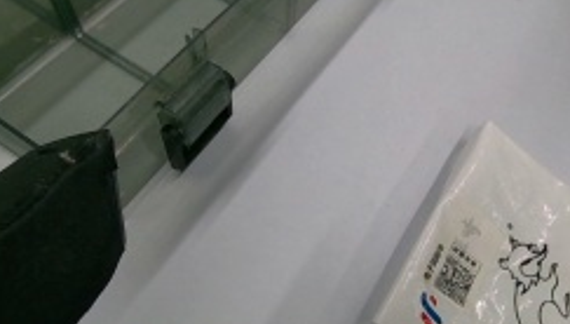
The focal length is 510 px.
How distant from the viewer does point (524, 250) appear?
15.4 cm

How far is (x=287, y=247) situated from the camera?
0.159 metres

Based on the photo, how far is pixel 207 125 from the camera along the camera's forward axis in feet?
0.546

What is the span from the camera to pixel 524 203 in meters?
0.160

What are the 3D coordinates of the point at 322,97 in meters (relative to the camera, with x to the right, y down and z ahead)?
(0.014, -0.024, 0.185)

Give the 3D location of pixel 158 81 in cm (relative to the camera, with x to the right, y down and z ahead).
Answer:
(-3.3, -2.1, 13.7)

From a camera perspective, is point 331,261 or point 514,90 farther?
point 514,90

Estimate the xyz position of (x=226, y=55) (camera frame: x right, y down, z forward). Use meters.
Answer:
(-0.018, -0.033, 0.161)

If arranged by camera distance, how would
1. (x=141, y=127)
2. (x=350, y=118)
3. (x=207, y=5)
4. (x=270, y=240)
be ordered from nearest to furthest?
(x=141, y=127) → (x=270, y=240) → (x=350, y=118) → (x=207, y=5)

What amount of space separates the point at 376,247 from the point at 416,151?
39 mm

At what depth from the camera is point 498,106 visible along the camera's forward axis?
0.611 feet

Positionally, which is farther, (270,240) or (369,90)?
(369,90)

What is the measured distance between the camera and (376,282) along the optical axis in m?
0.154

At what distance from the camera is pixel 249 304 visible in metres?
0.150

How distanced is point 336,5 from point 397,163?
0.075 m

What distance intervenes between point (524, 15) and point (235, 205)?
0.148 m

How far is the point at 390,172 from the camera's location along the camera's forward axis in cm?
17.2

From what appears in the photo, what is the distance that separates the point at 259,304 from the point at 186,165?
4.8cm

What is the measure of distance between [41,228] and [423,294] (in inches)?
4.14

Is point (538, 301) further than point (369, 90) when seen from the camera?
No

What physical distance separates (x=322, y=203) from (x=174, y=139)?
51 mm

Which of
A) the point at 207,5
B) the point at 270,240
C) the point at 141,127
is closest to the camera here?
the point at 141,127

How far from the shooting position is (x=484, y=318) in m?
0.143
